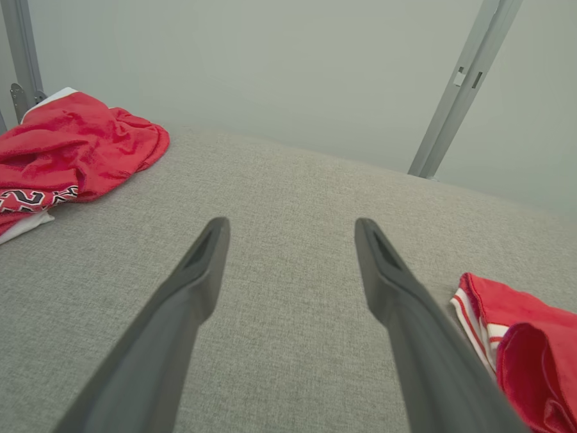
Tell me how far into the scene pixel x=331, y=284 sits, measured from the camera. 240 millimetres.
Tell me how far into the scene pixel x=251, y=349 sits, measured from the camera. 189 millimetres.
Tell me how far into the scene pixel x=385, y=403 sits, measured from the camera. 180 millimetres.
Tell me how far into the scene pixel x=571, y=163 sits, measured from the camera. 667 millimetres.
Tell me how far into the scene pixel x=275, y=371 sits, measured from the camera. 182 millimetres.
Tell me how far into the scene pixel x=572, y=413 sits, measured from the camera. 143 millimetres.
